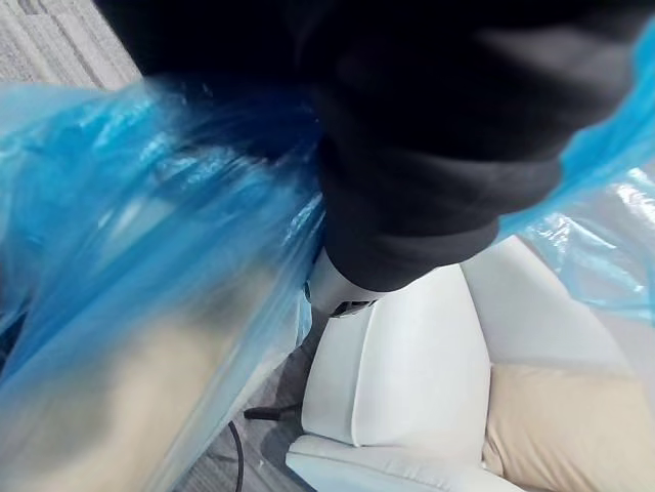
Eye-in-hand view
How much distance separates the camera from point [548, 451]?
69.8 cm.
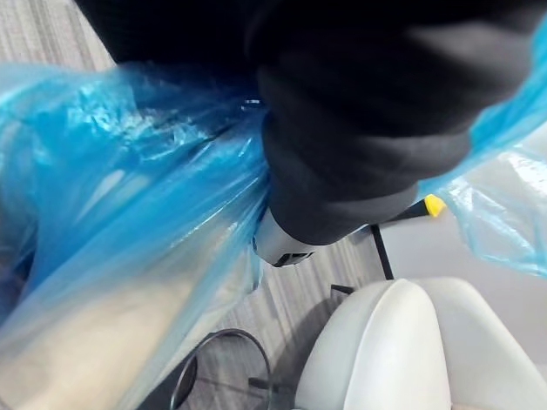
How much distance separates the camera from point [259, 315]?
86.8 cm.
